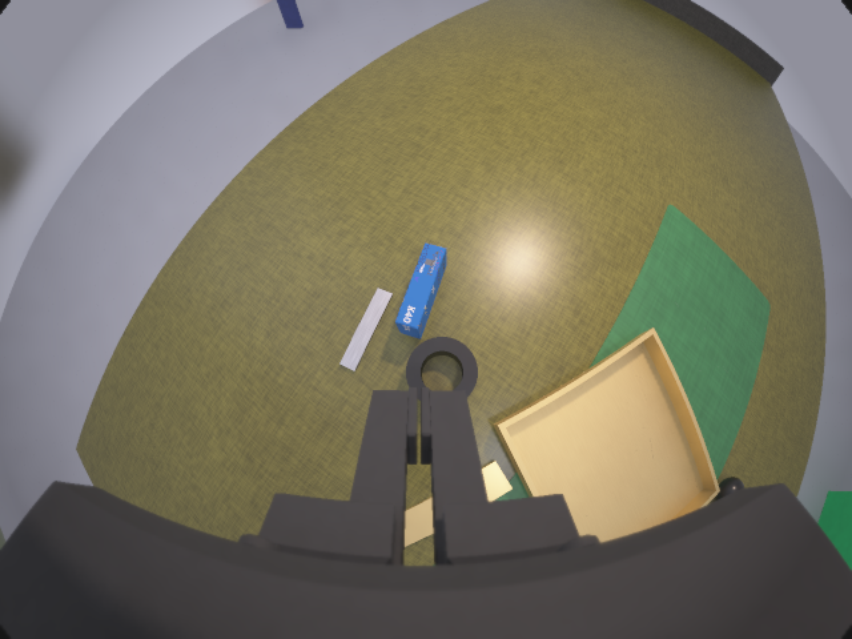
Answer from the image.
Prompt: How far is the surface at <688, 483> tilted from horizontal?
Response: approximately 0°

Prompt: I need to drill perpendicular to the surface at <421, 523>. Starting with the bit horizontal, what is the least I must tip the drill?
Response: approximately 90°

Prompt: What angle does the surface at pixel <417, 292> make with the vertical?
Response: approximately 90°

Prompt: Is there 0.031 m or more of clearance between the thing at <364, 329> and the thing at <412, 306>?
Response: no

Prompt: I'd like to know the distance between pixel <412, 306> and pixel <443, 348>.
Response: approximately 0.039 m

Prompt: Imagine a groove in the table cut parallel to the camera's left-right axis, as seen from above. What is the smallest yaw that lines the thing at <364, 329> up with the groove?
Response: approximately 66°

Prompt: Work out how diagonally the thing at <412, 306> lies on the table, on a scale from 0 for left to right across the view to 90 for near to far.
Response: approximately 71°

